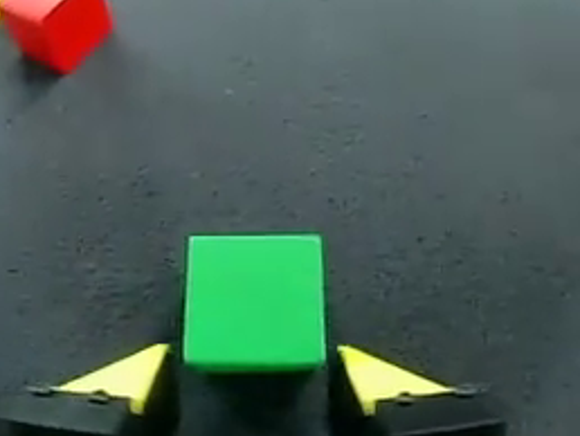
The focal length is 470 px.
Jaw opening for the green cube at (x=252, y=286)? Use a full sentence.
Answer: The span of the green cube at (x=252, y=286) from edge to edge is 31 mm.
Do you think the green cube at (x=252, y=286) or the red cube at (x=57, y=12) is closer to the camera? Use a full sentence.
Answer: Between the green cube at (x=252, y=286) and the red cube at (x=57, y=12), the lens is nearest to the green cube.
